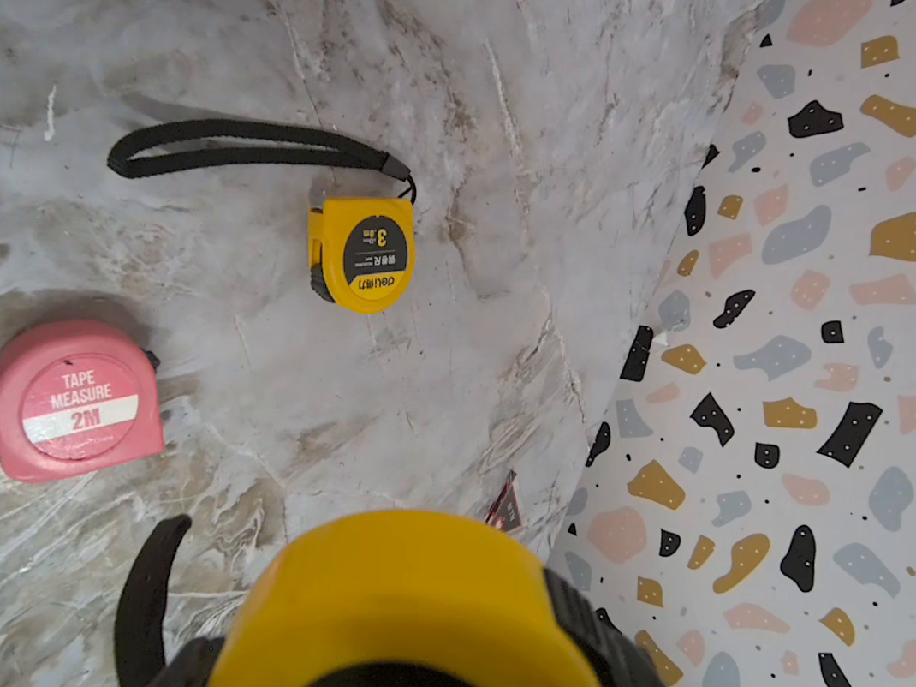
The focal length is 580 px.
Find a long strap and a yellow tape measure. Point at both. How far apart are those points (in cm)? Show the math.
Long strap: pixel (330, 149), depth ≈ 27.8 cm
Yellow tape measure: pixel (359, 227), depth ≈ 27.5 cm
Difference across the image ≈ 3.9 cm
Depth difference = 27.8 - 27.5 = 0.3 cm
Total distance = √(difference across the image² + depth difference²) = √(3.9² + 0.3²) = 3.9 cm
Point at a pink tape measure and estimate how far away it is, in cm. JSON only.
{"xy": [73, 420], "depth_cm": 22.7}
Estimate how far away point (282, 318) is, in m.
0.29
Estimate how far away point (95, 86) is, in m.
0.21
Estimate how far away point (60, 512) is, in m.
0.26
